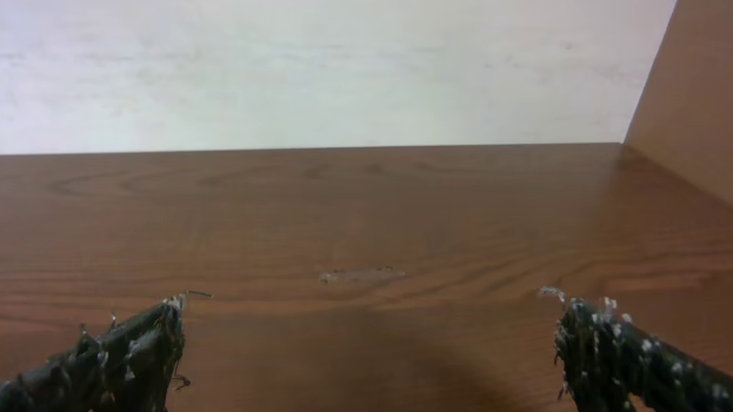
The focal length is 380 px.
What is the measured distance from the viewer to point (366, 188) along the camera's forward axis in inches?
20.30

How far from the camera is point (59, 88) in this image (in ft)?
1.748

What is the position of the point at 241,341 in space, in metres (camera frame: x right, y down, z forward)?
(-0.098, 0.107, 0.298)

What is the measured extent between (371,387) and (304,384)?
0.155 ft

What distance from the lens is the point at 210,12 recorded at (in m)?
0.508

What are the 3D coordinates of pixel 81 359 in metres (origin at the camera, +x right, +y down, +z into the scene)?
(-0.047, 0.026, 0.062)

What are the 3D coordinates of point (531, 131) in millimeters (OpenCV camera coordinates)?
(286, -130, 665)

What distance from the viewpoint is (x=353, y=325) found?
1.033ft

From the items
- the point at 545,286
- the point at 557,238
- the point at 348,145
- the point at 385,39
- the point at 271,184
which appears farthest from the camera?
the point at 348,145

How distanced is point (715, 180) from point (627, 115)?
18.8cm

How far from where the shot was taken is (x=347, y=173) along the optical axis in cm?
55.2

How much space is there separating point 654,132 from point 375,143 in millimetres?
458

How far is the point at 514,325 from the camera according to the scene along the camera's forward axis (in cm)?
32.2

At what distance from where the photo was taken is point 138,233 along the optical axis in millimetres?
413

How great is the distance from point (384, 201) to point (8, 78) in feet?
1.800

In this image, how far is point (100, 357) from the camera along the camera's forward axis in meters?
0.065

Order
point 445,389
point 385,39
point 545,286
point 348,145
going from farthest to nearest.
point 348,145 → point 385,39 → point 545,286 → point 445,389

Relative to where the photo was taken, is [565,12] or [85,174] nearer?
[85,174]

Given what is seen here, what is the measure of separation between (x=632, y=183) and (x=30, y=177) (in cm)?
85.4

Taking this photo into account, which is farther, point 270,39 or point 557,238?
point 270,39

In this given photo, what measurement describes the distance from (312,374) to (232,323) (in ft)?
0.278

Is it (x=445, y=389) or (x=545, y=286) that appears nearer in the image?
(x=445, y=389)

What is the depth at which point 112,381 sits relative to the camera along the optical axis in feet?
0.215
